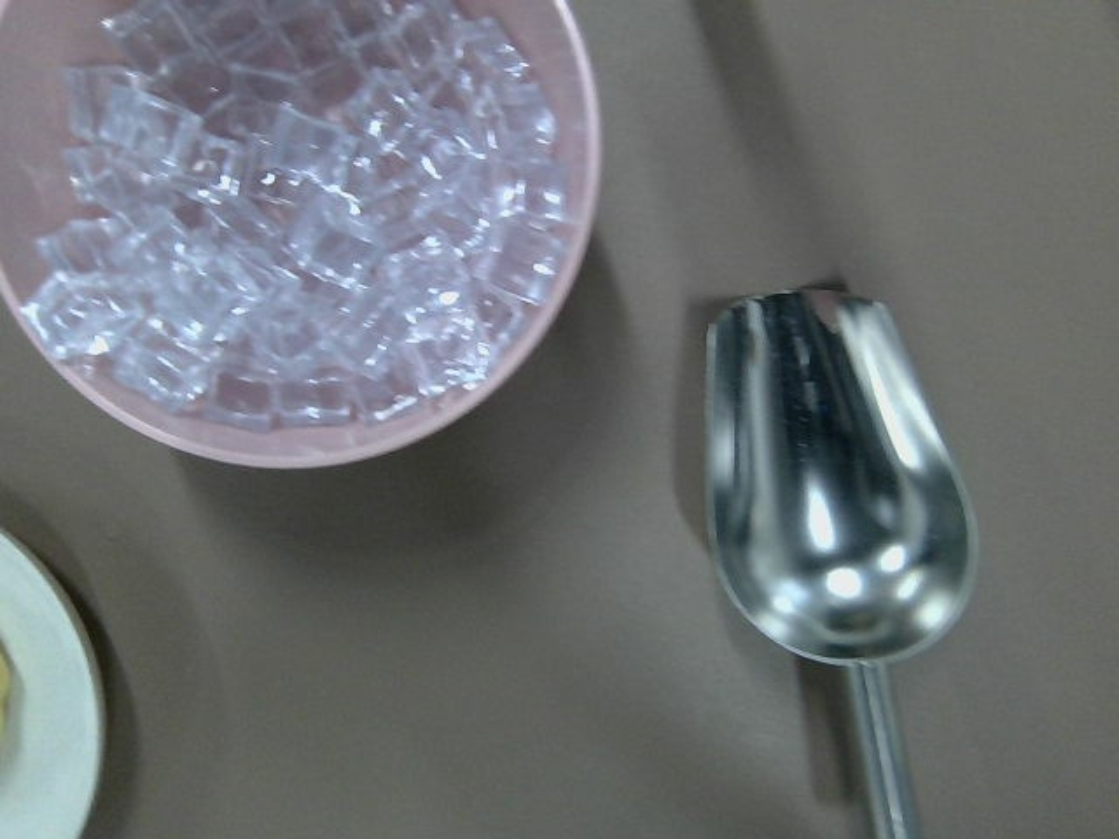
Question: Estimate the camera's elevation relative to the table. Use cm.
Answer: 35.0 cm

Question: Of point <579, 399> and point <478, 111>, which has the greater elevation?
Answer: point <478, 111>

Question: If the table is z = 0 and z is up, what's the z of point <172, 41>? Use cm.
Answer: 5.5 cm

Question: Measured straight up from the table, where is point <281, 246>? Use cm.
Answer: 5.4 cm

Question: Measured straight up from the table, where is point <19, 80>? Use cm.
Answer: 8.4 cm

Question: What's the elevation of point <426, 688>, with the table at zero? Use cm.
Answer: 0.0 cm

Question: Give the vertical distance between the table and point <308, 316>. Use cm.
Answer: 6.1 cm

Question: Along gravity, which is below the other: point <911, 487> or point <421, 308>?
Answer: point <911, 487>

